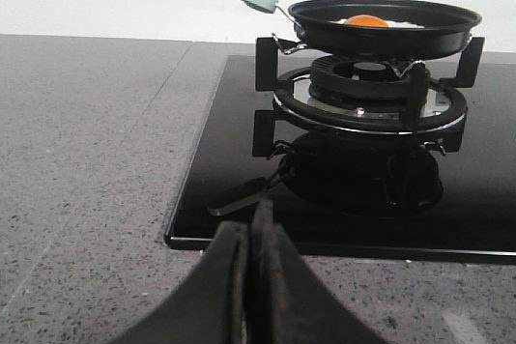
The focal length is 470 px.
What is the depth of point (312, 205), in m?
0.292
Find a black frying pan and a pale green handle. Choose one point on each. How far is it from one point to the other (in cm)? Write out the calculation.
Black frying pan: pixel (443, 35), depth: about 35.9 cm
Pale green handle: pixel (260, 0), depth: about 38.5 cm
Offset in the image plane: about 14.1 cm
Depth offset = 38.5 - 35.9 = 2.6 cm
Straight-line distance = sqrt(offset in the image plane^2 + depth offset^2) = sqrt(14.1^2 + 2.6^2) = 14.3 cm
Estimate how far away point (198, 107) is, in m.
0.455
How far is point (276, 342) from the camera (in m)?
0.071
